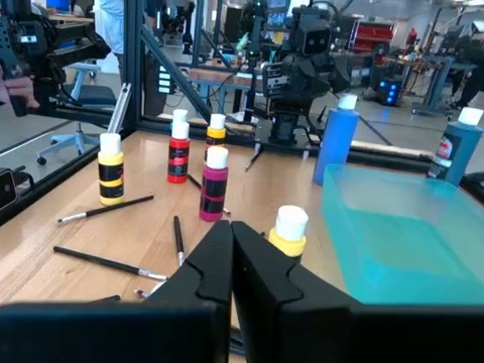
Input: Can you measure the tall pink bottle at x=216, y=169 to the yellow bottle at x=110, y=154 in metres? Just the number.
Output: 0.142
Input: I need the width of the tall pink bottle at x=216, y=169. [metres] Just the number.
Output: 0.032
Input: Looking at this photo, what's the depth of the yellow bottle at x=110, y=154 in metres? Just the number.
Output: 0.437
